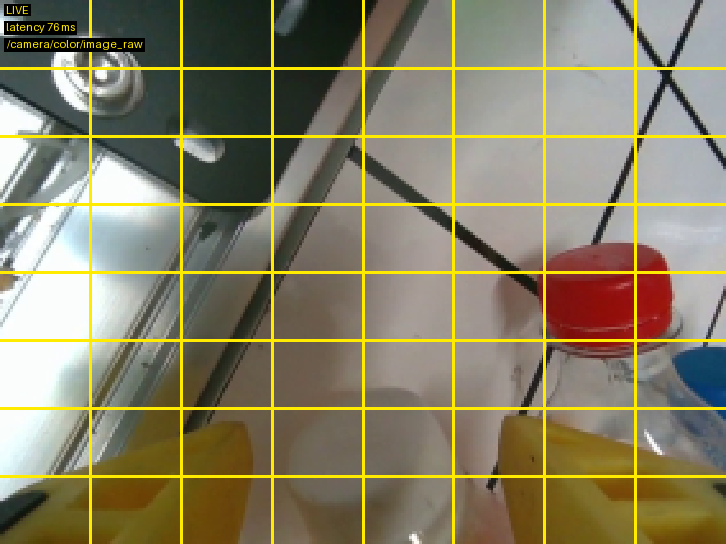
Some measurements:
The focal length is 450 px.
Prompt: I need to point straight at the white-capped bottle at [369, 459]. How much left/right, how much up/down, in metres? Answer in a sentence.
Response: To point right at the white-capped bottle at [369, 459], I need to shift 0.000 m left and 0.020 m down.

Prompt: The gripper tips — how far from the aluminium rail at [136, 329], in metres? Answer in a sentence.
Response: Right now, the aluminium rail at [136, 329] is 0.054 m from the gripper tips.

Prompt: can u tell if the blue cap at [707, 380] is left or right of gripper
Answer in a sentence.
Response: To center on the blue cap at [707, 380], the arm must translate right.

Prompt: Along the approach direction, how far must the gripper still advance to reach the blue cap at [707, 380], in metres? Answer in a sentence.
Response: The approach depth from the fingertips to the blue cap at [707, 380] is about 0.057 m.

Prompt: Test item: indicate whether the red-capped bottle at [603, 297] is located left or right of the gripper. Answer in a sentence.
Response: The side of the gripper that the red-capped bottle at [603, 297] is on is the right.

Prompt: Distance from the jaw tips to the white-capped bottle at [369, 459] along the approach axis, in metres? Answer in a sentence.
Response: Depth-wise, along the approach, the white-capped bottle at [369, 459] lies in front of the fingers by 0.013 m.

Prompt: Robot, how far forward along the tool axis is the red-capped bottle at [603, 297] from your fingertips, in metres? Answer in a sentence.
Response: The approach-axis offset between the TCP and the red-capped bottle at [603, 297] is 0.020 m.

